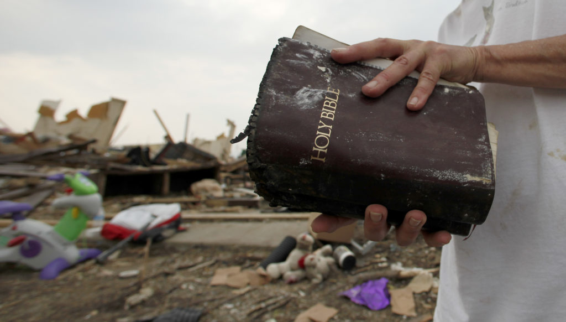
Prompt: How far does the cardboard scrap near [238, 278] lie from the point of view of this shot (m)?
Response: 1.589 meters

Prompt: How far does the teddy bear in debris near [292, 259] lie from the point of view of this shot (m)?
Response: 1.625 meters

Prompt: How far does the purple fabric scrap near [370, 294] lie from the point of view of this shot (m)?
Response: 1.372 meters

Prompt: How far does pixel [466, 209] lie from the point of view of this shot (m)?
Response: 0.552 meters

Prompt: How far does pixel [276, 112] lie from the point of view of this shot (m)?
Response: 0.555 meters

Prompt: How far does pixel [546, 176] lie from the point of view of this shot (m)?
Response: 0.579 meters

